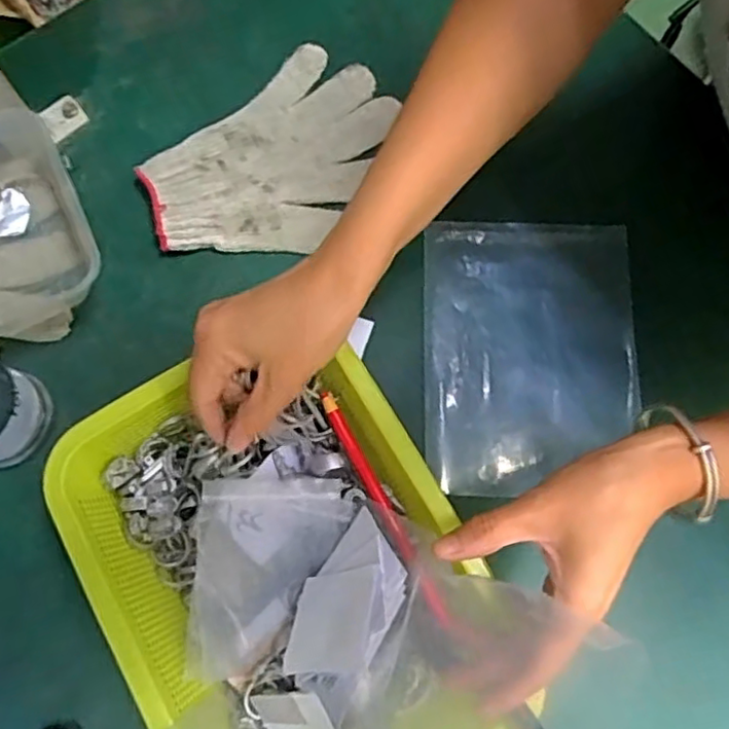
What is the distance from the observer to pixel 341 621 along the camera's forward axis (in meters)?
0.351

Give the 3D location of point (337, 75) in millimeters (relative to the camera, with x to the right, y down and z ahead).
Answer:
(-21, -227, 507)

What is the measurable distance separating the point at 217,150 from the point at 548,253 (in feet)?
0.858

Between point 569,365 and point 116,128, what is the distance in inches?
15.42

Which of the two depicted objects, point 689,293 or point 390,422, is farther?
point 689,293

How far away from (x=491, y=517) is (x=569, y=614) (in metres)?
0.053

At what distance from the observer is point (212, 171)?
0.490 m

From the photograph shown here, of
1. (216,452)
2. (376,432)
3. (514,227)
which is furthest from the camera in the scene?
(514,227)

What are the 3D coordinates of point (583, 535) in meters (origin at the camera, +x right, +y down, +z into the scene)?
(0.101, 0.079, 0.303)

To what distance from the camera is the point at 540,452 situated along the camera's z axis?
0.447 meters

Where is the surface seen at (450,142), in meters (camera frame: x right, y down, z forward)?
(0.044, -0.113, 0.330)

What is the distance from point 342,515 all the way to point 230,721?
5.34 inches

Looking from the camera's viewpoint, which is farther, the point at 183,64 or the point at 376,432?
the point at 183,64

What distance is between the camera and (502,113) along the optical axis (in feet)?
1.114

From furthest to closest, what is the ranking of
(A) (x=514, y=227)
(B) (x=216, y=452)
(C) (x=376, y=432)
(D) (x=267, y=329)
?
(A) (x=514, y=227), (C) (x=376, y=432), (B) (x=216, y=452), (D) (x=267, y=329)

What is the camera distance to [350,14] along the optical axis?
52.9cm

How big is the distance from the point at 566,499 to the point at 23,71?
51.6cm

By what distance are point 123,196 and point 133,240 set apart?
0.125ft

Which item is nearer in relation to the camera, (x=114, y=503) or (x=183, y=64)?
(x=114, y=503)

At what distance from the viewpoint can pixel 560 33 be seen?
32.1 cm

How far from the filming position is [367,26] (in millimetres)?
528

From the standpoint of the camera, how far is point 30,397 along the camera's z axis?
0.454m

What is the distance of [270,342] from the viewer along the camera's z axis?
0.326m
